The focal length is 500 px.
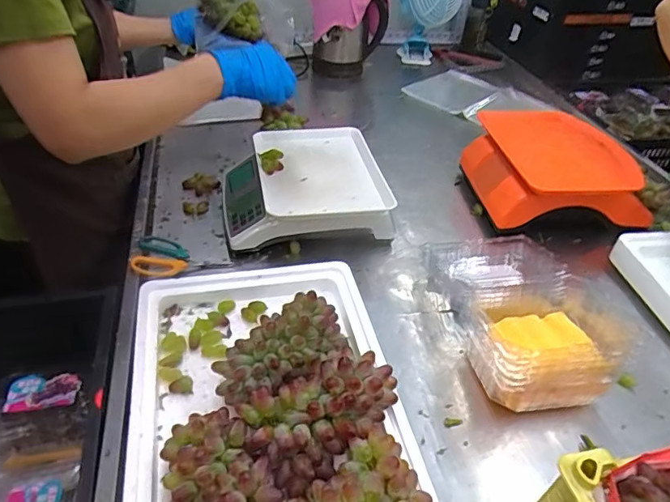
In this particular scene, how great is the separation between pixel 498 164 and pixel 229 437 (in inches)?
27.40

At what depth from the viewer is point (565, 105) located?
54.60 inches

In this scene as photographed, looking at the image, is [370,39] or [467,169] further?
[370,39]

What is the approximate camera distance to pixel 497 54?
153.0cm

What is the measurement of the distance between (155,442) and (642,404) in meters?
0.60

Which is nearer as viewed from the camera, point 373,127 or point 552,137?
point 552,137

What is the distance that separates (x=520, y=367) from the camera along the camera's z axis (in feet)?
1.83

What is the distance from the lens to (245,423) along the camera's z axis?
1.691 ft

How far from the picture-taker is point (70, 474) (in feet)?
2.06

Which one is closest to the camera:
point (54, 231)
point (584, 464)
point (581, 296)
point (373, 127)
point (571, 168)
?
point (584, 464)

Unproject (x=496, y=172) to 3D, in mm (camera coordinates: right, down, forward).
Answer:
(296, -144, 934)

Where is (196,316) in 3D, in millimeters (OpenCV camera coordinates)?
(-193, 92, 693)

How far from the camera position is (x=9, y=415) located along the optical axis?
2.236 feet

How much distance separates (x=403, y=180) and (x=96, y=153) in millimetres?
626

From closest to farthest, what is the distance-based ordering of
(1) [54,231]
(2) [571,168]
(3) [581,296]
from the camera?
(3) [581,296]
(1) [54,231]
(2) [571,168]

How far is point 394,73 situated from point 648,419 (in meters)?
1.10

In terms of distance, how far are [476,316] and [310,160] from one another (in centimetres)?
42.6

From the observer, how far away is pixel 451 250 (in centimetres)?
82.0

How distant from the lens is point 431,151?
3.809 feet

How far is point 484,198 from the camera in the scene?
908 millimetres

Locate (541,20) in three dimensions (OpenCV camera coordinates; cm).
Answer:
(56.6, -63.2, 139.4)

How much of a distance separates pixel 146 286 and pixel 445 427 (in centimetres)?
43.6
